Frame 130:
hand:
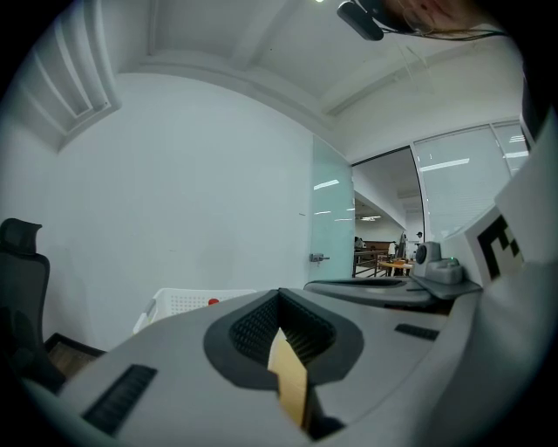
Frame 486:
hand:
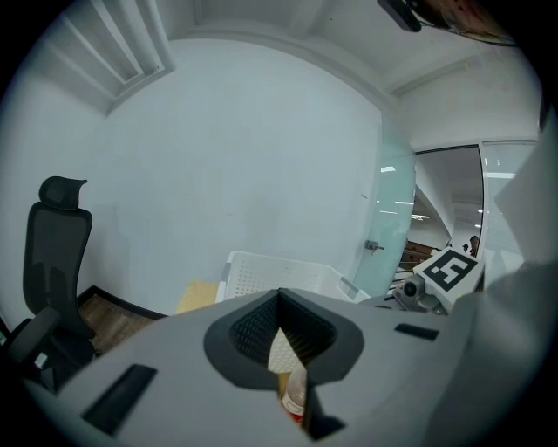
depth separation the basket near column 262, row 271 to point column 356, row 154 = 57.8cm
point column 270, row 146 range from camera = 79.9cm
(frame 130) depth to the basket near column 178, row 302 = 36.1cm
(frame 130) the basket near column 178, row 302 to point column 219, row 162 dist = 92.1cm
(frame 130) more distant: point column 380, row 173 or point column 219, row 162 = Point column 380, row 173
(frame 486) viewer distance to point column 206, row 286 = 48.6cm
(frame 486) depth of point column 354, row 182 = 101.8cm
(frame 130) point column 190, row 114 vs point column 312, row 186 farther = Point column 312, row 186
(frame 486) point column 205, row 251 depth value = 78.7cm
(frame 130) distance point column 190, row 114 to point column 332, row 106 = 233.5cm
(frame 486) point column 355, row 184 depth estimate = 102.4cm
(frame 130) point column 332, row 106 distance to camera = 181.5cm
